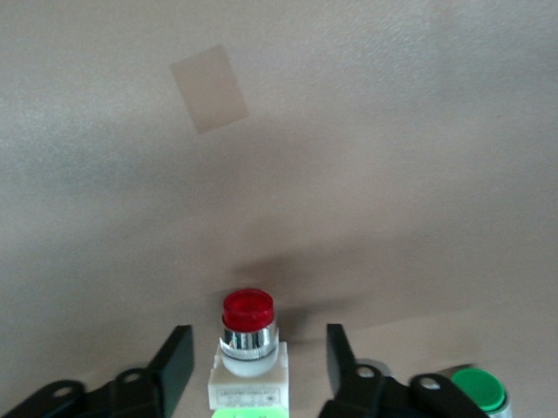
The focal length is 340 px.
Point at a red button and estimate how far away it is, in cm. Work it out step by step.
Position in the image: (248, 313)
Edges: (224, 310), (273, 310)
Apparent size = 273 - 224 = 49 px
True size ≈ 2.2 cm
Depth = focal length * true size / apparent size = 340 * 2.2 / 49 = 15.3 cm
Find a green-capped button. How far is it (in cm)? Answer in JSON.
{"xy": [479, 385], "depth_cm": 17.2}
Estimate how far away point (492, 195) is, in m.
0.153
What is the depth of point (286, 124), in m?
0.142
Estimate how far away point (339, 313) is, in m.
0.172
